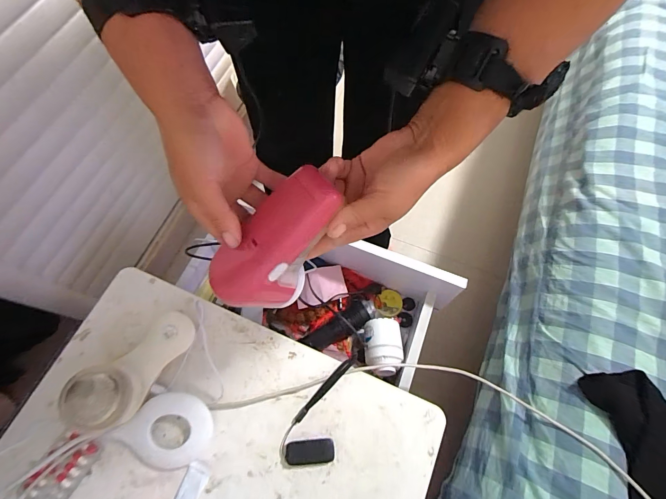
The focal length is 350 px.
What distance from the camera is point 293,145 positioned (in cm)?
60.4

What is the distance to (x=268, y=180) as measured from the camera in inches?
12.54

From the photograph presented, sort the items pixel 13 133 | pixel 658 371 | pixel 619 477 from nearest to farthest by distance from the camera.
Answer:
pixel 619 477 < pixel 658 371 < pixel 13 133

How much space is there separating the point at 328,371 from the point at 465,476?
224mm

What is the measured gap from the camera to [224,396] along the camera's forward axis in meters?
0.41

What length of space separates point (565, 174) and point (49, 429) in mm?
843

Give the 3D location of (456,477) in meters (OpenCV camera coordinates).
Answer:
(0.163, 0.302, 0.457)

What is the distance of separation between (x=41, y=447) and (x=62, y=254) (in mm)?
378

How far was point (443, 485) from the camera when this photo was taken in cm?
47.6

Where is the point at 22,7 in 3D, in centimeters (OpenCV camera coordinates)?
(-41.7, -32.5, 46.5)

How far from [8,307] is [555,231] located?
1.05 meters

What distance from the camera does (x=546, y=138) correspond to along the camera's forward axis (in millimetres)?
735

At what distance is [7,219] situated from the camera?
21.26 inches

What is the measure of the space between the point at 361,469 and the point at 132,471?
10.18 inches

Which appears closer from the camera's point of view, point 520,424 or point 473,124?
point 473,124

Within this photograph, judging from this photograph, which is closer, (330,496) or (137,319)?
(330,496)

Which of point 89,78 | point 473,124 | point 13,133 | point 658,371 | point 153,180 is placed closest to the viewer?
point 473,124

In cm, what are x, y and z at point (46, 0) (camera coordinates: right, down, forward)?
(-39.9, -34.7, 48.2)

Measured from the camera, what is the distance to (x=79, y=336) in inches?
17.48

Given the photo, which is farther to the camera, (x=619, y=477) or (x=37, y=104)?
(x=37, y=104)

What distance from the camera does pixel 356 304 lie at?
58.2 centimetres

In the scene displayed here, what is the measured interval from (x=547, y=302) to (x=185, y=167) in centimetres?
50.4

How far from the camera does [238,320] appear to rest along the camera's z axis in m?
0.46
